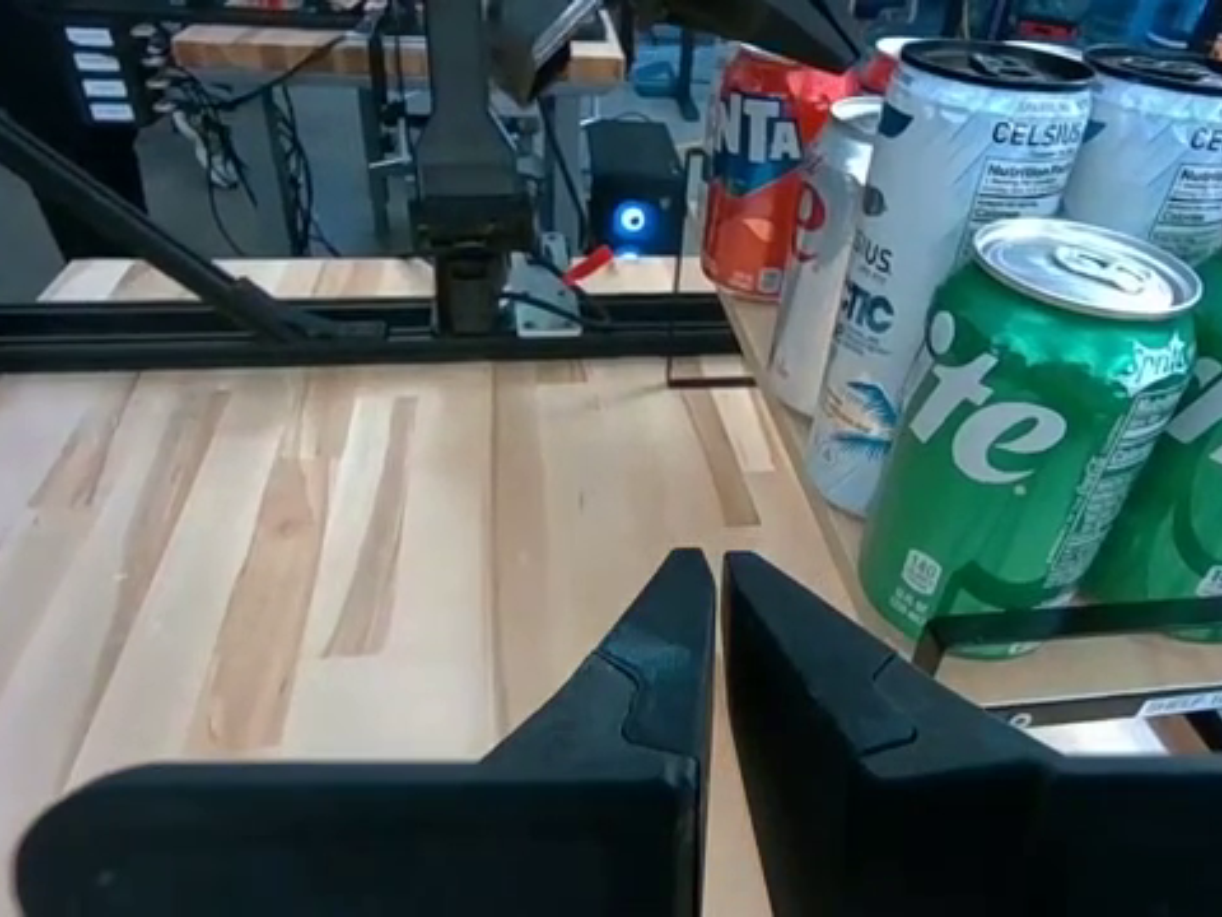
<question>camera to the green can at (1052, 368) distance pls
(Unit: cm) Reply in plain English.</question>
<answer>Looking through the camera, the green can at (1052, 368) is about 19.1 cm away.</answer>
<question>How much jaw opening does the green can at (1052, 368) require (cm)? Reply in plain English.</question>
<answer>The true width of the green can at (1052, 368) is 5.9 cm.</answer>
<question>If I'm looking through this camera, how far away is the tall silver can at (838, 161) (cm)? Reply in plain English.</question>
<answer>The range from the camera to the tall silver can at (838, 161) is 29.0 cm.</answer>
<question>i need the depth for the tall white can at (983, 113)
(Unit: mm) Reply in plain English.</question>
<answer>The camera sees the tall white can at (983, 113) at a depth of 217 mm.</answer>
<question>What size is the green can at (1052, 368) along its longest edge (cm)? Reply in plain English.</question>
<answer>Measured along its longest side, the green can at (1052, 368) is about 11.0 cm.</answer>
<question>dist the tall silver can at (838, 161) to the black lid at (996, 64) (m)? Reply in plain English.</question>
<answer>The tall silver can at (838, 161) and the black lid at (996, 64) are 0.069 m apart.</answer>
